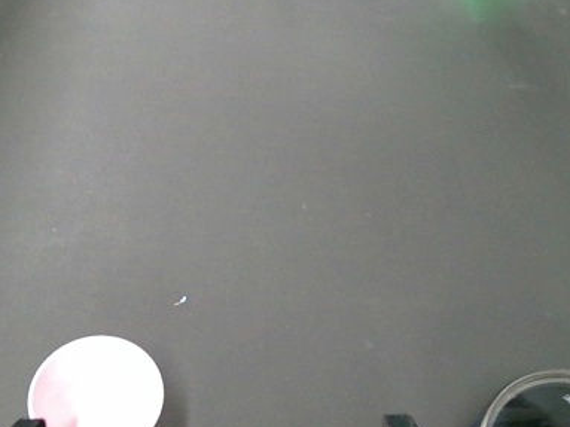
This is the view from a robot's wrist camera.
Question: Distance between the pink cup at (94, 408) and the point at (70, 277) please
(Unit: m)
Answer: roughly 0.124 m

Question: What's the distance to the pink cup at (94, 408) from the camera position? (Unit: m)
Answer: roughly 0.385 m

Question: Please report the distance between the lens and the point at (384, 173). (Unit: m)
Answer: roughly 0.633 m

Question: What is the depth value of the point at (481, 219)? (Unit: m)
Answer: roughly 0.614 m

